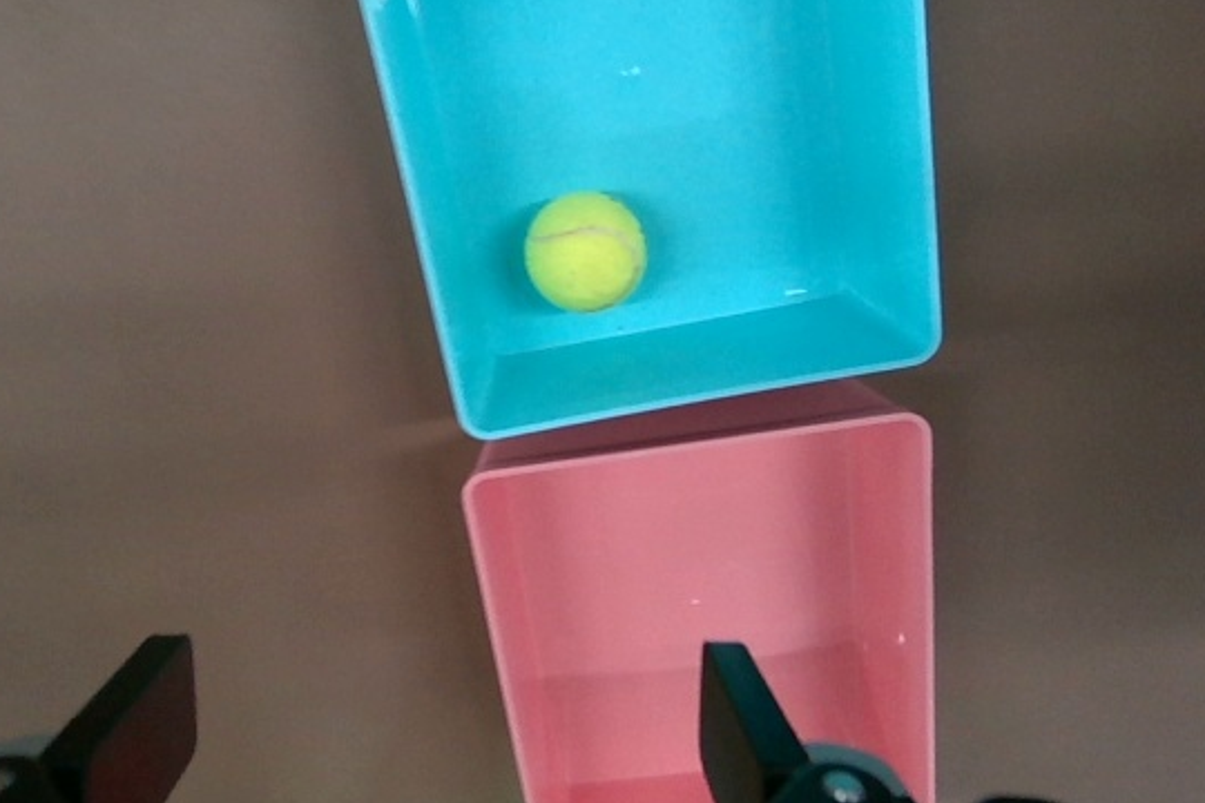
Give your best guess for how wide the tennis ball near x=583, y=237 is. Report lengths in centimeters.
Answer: 6.5 centimeters
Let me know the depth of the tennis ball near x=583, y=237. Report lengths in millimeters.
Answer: 452 millimeters
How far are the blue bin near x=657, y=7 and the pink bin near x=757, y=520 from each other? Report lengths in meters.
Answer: 0.325 meters
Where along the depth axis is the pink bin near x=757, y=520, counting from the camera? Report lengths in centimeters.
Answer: 56.6 centimeters
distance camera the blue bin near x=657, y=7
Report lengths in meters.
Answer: 0.468 meters
